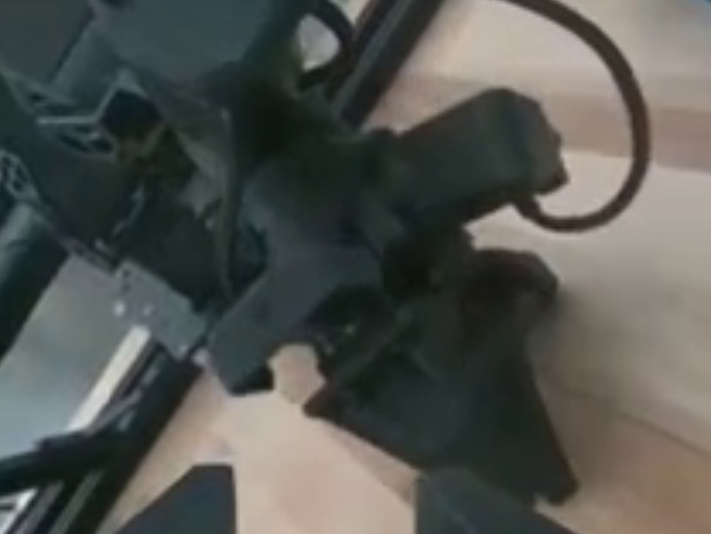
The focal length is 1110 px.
line length pixel (182, 114) to pixel (511, 118) (mm) = 112
farther one between pixel (158, 391) and pixel (182, 114) = pixel (158, 391)
pixel (511, 118) distance from viewpoint (mm) = 389
